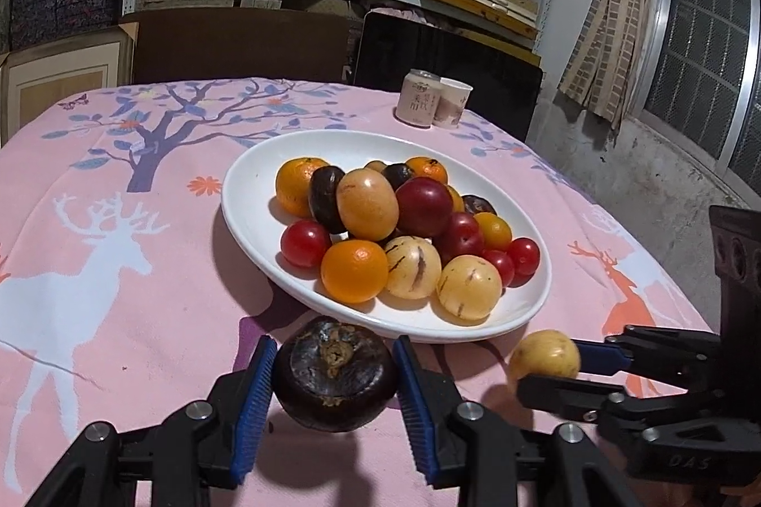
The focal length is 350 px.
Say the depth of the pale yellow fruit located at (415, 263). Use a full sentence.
From the lens, the pale yellow fruit located at (415, 263) is about 194mm away.
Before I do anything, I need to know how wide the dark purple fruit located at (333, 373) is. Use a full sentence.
Edge to edge, the dark purple fruit located at (333, 373) spans 41mm.
